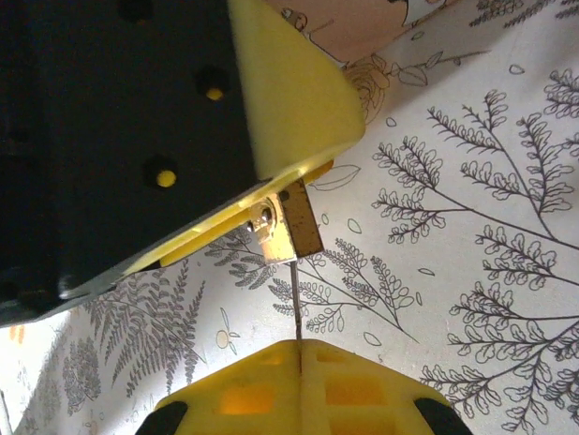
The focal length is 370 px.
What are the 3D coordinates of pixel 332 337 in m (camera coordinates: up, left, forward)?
(-0.040, -0.014, 0.123)

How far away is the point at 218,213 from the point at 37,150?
3.2 centimetres

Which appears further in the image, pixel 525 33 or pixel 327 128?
pixel 525 33

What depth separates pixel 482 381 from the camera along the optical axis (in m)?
0.090

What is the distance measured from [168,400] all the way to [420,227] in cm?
8.1

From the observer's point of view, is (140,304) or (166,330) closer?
(166,330)

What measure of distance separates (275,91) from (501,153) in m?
0.067

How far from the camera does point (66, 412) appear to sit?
26.8 cm

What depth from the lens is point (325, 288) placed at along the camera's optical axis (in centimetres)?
12.9

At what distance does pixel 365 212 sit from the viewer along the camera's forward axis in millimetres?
123

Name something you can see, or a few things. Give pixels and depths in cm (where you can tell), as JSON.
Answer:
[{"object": "fern-printed tablecloth", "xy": [480, 231], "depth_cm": 9.7}, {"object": "thin silvery key", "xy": [297, 299]}, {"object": "tiny brass-gold padlock", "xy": [290, 231], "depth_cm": 8.3}]

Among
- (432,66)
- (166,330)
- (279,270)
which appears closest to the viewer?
(432,66)

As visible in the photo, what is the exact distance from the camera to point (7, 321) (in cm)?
6.4

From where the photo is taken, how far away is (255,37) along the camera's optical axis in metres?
0.067

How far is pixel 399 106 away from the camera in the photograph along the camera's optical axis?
12.1cm

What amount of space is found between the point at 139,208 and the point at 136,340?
0.183 metres

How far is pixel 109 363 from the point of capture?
0.768 feet

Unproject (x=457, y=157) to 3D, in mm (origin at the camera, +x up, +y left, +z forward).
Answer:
(17, -49, 105)
